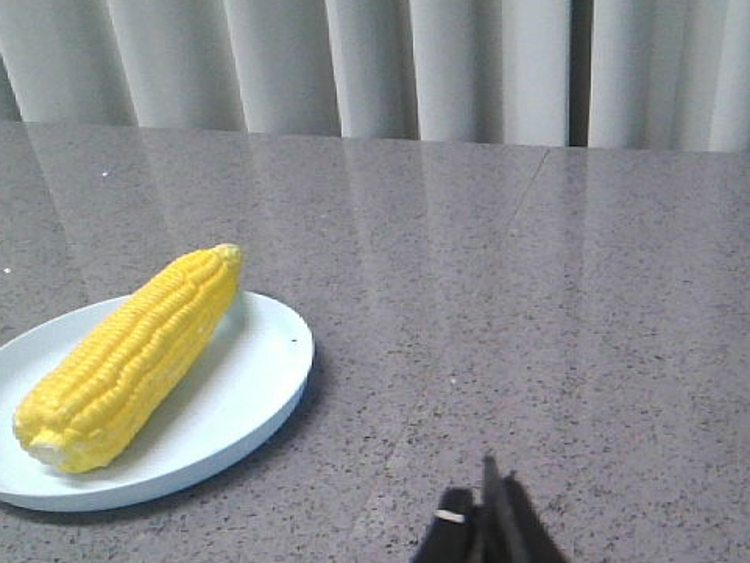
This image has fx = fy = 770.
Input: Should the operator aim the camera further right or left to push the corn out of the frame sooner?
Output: Right.
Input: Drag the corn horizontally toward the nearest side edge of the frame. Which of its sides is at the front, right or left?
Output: Left.
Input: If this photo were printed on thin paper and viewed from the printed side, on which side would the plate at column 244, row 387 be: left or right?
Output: Left.
